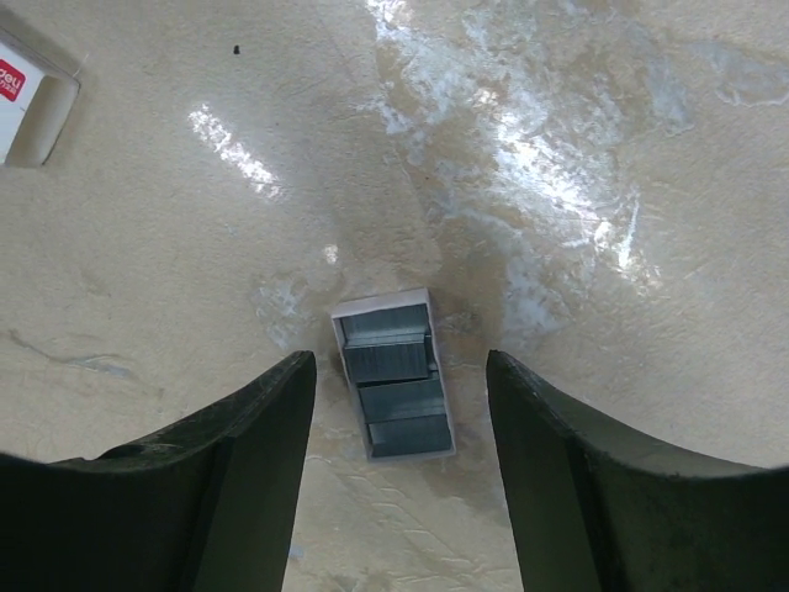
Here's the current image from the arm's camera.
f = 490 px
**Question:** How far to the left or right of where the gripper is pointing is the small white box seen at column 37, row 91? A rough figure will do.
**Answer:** Close to 10 centimeters left.

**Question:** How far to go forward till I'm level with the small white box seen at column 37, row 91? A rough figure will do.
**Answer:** 5 centimeters from the fingertips.

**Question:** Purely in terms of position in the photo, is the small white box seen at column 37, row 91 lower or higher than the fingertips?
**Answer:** The small white box seen at column 37, row 91 is higher in the photo.

